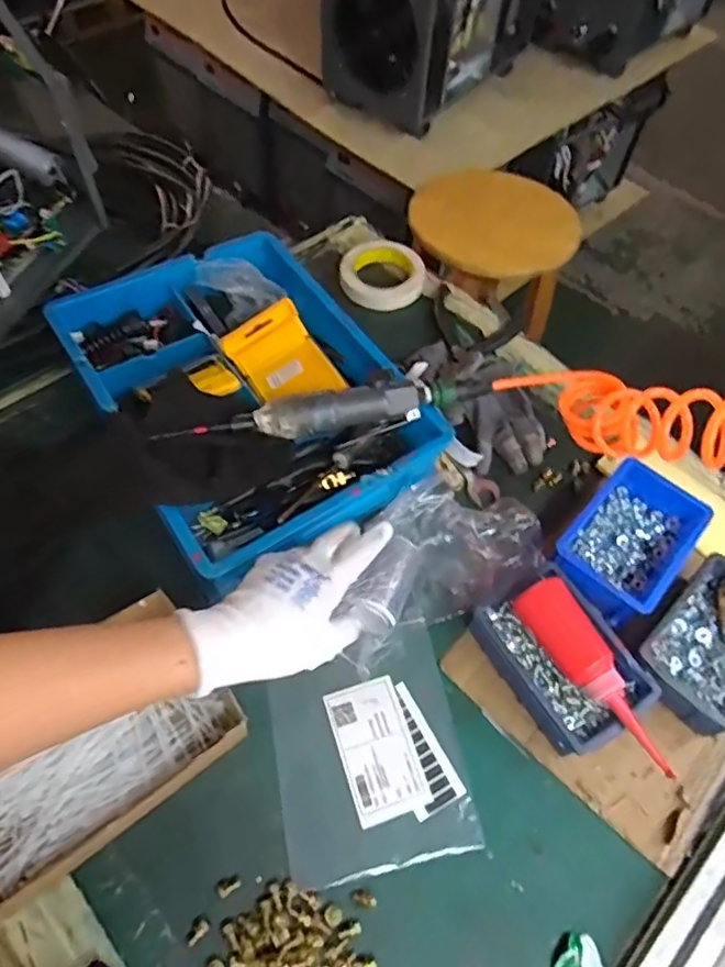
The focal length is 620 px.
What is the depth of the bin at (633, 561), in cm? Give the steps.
Opposite edges: (696, 498), (607, 622)
Actual span ≈ 14.8 cm
Span in pixels = √((696 − 607)² + (622 − 498)²) = 153 px
Distance from the camera = focal length × actual span / span in pixels = 620 × 14.8 / 153 = 60.0 cm
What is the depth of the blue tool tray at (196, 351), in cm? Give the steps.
Opposite edges: (178, 258), (334, 527)
Actual span ≈ 32.2 cm
Span in pixels = √((334 − 178)² + (527 − 258)²) = 311 px
Distance from the camera = focal length × actual span / span in pixels = 620 × 32.2 / 311 = 64.2 cm
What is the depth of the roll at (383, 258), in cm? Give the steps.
Opposite edges: (339, 275), (426, 275)
Actual span ≈ 11.7 cm
Span in pixels = 426 − 339 = 87 px
Distance from the camera = focal length × actual span / span in pixels = 620 × 11.7 / 87 = 83.4 cm
